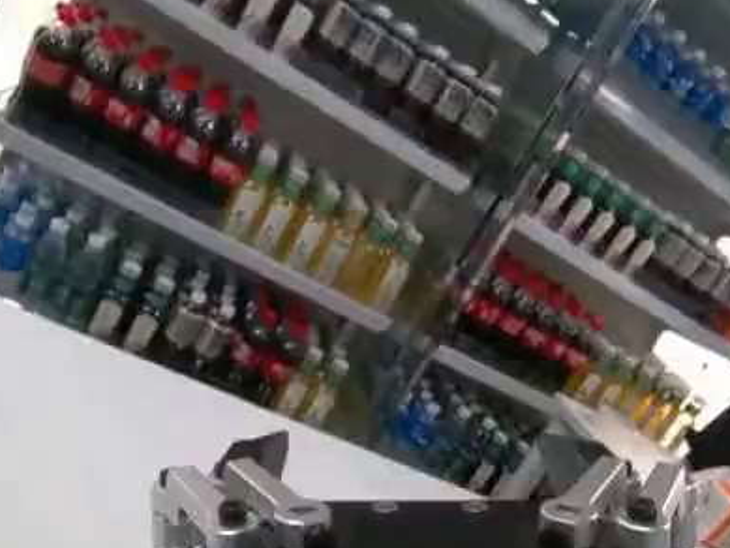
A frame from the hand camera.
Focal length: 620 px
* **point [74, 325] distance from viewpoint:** 4.2 ft
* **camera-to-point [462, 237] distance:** 4.3 ft
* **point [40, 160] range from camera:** 3.9 ft
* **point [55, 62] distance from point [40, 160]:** 0.6 ft
